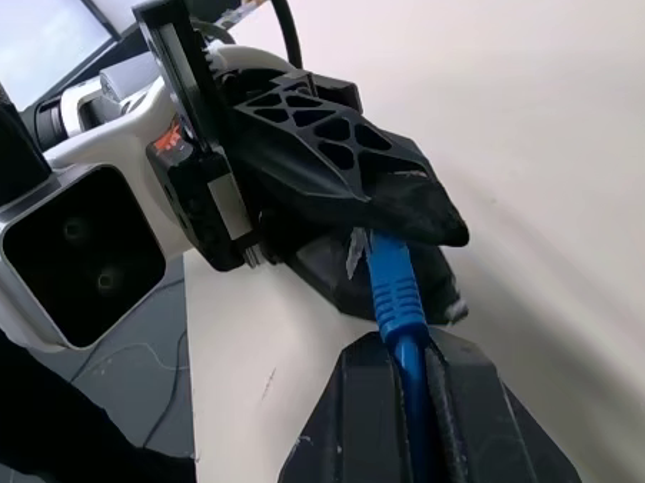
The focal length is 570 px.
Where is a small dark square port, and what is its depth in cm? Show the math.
Pixel: (87, 255)
Edges: (36, 296), (144, 216)
Span in pixels = sqrt((144 - 36)^2 + (296 - 216)^2) = 134 px
Real span ≈ 3.8 cm
Distance = focal length * real span / span in pixels = 570 * 3.8 / 134 = 16.2 cm
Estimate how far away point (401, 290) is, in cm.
9.8
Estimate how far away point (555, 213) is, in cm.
21.2
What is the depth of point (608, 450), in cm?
15.2
